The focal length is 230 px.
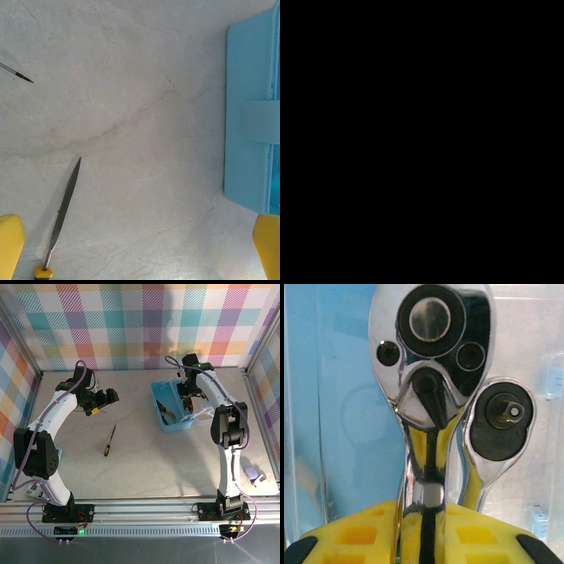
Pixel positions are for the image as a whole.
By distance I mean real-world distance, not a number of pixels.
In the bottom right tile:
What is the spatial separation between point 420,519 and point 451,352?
1.88 inches

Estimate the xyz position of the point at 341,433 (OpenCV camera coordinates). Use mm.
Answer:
(-61, 7, 168)

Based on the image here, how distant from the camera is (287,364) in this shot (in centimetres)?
15.8

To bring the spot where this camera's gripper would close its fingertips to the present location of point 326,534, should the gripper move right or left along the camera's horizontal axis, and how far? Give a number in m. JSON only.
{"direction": "left", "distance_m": 0.024}

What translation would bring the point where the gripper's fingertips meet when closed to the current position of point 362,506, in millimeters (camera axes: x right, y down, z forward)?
(-45, 29, 84)

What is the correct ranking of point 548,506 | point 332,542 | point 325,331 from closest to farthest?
point 332,542 → point 325,331 → point 548,506

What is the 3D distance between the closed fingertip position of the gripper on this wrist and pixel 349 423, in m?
0.098

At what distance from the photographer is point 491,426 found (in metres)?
0.085

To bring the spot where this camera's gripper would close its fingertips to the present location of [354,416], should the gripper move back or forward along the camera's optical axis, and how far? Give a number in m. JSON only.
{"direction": "forward", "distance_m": 0.074}

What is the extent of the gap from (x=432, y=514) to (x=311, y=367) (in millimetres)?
142

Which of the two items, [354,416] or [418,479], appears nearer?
[418,479]

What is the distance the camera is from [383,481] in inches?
6.89

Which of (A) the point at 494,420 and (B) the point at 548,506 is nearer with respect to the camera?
(A) the point at 494,420

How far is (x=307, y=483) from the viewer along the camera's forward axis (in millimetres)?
170

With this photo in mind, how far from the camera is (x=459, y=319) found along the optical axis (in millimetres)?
61

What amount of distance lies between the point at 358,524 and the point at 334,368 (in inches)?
4.89

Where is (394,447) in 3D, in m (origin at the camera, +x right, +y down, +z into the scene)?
(-0.023, 0.018, 0.172)

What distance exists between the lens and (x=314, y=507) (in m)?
0.172

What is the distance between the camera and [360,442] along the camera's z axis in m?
0.170

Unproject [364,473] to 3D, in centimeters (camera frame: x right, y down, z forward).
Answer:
(-4.5, 3.8, 17.3)

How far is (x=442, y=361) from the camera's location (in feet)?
0.206

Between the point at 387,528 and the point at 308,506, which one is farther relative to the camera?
the point at 308,506

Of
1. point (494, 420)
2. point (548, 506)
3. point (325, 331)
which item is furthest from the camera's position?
point (548, 506)

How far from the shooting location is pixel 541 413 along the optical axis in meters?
0.178

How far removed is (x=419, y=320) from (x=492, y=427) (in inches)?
1.82

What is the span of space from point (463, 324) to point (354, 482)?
0.147 m

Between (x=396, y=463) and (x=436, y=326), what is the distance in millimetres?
128
